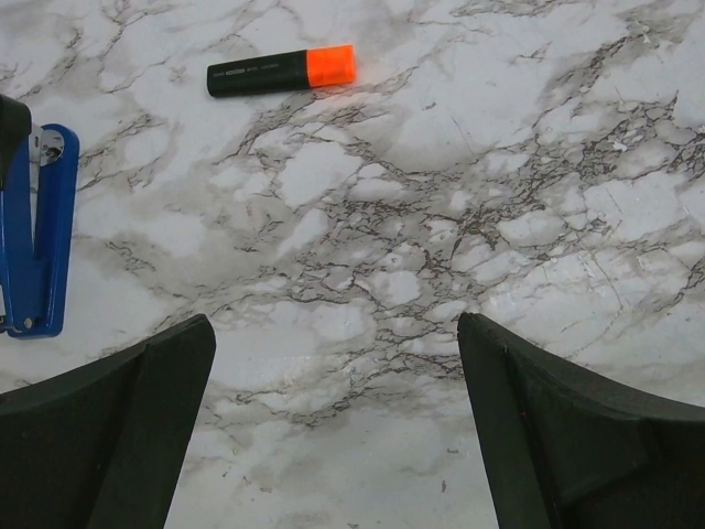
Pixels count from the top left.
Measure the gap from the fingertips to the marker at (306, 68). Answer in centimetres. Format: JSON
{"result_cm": 21.5}

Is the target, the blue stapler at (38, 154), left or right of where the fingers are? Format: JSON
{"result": "left"}

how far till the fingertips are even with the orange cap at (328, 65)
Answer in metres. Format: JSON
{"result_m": 0.215}

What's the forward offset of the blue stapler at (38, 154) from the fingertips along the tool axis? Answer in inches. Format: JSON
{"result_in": 6.5}

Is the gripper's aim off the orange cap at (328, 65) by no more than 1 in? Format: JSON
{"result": true}

